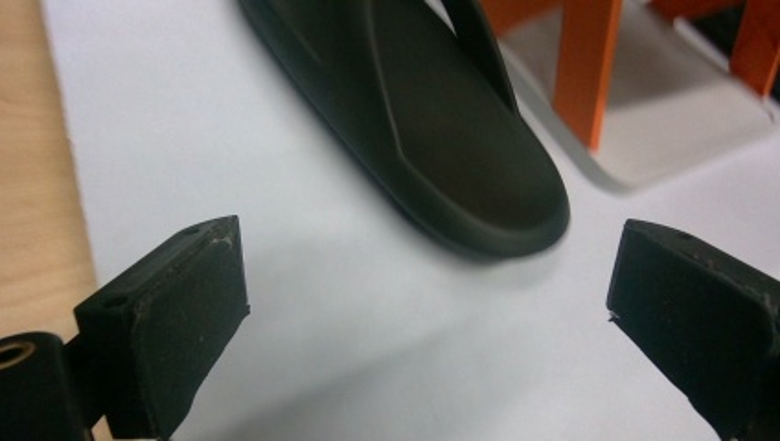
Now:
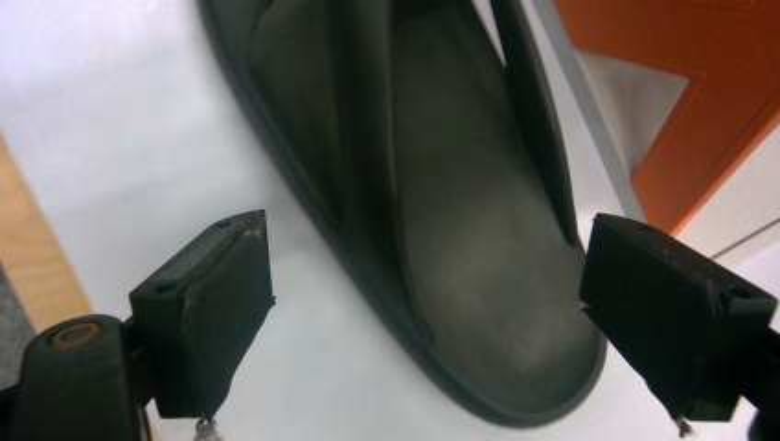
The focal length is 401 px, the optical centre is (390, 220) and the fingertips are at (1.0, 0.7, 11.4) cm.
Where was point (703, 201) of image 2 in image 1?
[601, 93]
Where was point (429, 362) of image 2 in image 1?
[413, 184]
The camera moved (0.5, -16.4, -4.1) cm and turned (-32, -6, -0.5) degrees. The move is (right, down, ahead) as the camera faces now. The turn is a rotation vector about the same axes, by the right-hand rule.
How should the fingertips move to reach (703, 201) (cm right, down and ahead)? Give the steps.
Same point in image 1: (601, 93)
Lens distortion: small
Without the rotation = (601, 93) rotated by (32, 6, 0.5) degrees = (787, -280)
Shift in y = -280 − 201 = -481 px
Pixels from centre = -280 − 220 = -500 px
Depth = (focal length × move down − pixels from centre × move ahead) / shift = (401 × (-16.4) − (-500) × (-4.1)) / (-481) = (-6576.4 − 2050) / (-481) = -8626.4 / (-481) = 17.9 cm
Right of the camera ≈ 14.2 cm
Down from the camera ≈ -0.9 cm
From the fingertips = (right, down, depth) − fingertips = (14.2, -0.9, 17.9) − (1.0, 0.7, 11.4) = (13.2, -1.6, 6.5) cm
Would the fingertips close on that exact spot? no
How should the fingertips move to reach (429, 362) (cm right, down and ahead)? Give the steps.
Same point in image 1: (413, 184)
Lens distortion: small
Without the rotation = (413, 184) rotated by (32, 6, 0.5) degrees = (470, -86)
Shift in y = -86 − 362 = -448 px
Pixels from centre = -86 − 220 = -306 px
Depth = (focal length × move down − pixels from centre × move ahead) / shift = (401 × (-16.4) − (-306) × (-4.1)) / (-448) = (-6576.4 − 1254.6) / (-448) = -7831 / (-448) = 17.5 cm
Right of the camera = (x − centre x) × depth / focal length = (429 − 390) × 17.5 / 401 = 1.7 cm
Down from the camera = (y − centre y) × depth / focal length = (362 − 220) × 17.5 / 401 = 6.2 cm
From the fingertips = (right, down, depth) − fingertips = (1.7, 6.2, 17.5) − (1.0, 0.7, 11.4) = (0.7, 5.5, 6.1) cm
Would the fingertips close on that exact spot? no
